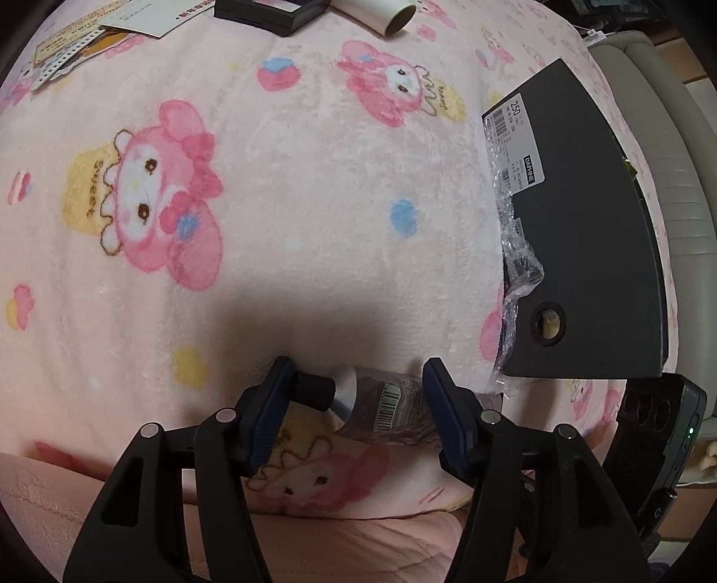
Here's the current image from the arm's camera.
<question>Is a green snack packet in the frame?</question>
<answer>No.</answer>
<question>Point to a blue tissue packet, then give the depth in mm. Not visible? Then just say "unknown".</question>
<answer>unknown</answer>
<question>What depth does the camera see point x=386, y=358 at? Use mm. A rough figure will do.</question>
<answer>126 mm.</answer>
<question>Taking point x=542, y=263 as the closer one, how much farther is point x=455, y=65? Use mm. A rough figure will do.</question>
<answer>27 mm.</answer>
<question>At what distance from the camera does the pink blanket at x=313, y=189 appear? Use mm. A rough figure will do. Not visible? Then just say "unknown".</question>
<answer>115 mm.</answer>
